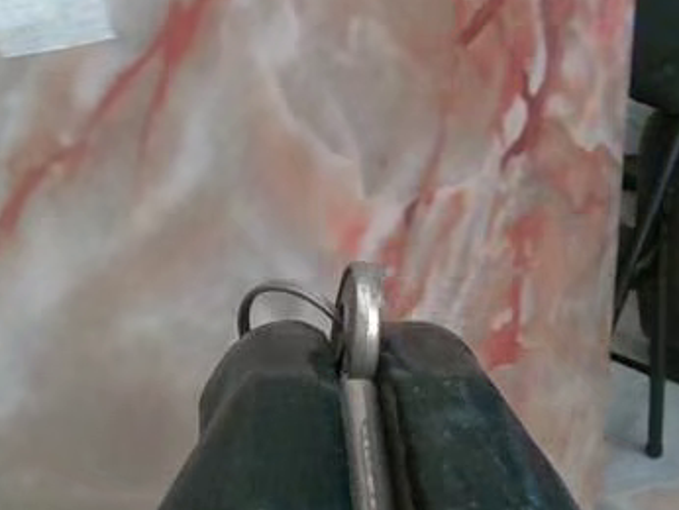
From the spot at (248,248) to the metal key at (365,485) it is 214 mm.
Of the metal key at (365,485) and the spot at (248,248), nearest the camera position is the metal key at (365,485).
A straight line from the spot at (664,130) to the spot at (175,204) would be 829 mm long.
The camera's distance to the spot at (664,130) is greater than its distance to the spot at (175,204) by 702 mm.
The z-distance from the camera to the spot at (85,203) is 218 mm.
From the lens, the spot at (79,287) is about 222 mm away.
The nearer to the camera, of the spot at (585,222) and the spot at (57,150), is the spot at (57,150).
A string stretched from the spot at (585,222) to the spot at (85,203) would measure 408 mm.
